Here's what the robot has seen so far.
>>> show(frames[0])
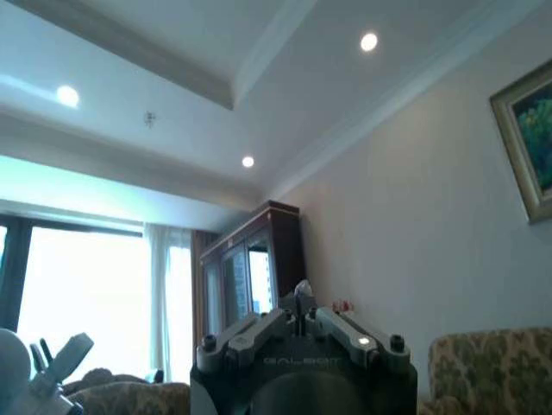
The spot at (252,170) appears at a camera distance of eleven feet.
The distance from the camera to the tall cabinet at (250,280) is ten feet.
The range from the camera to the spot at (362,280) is eight feet.
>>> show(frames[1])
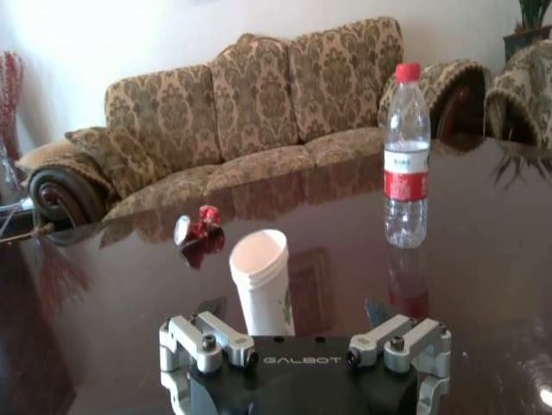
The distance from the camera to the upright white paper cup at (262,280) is one foot.
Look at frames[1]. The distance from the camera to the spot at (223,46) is seven feet.
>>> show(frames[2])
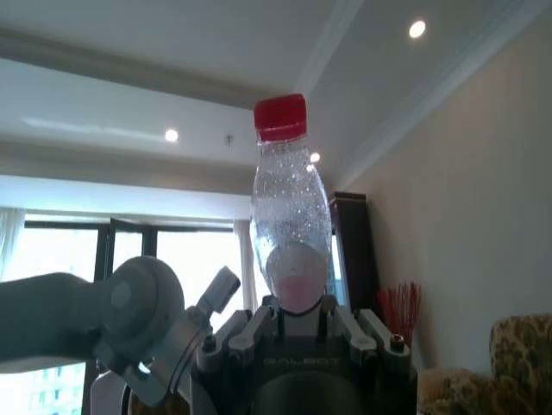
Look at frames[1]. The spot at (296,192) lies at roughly three feet from the camera.
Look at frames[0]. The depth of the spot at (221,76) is eight feet.
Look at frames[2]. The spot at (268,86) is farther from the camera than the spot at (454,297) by one foot.
